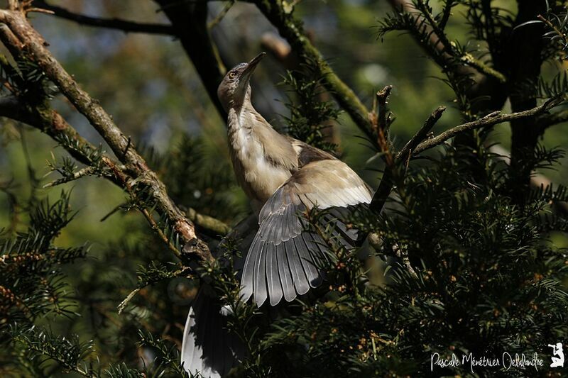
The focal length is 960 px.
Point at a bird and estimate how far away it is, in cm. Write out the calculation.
Location: (278, 211)
Edge pixels: (227, 370), (264, 52)
Size in pixels = sqrt((264 - 227)**2 + (370 - 52)**2) = 320 px
Real size ~ 34.1 cm
Distance = focal length * real size / size in pixels = 960 * 34.1 / 320 = 102.3 cm
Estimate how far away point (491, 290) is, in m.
0.736
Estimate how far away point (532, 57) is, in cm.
99.5
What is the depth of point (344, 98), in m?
1.105
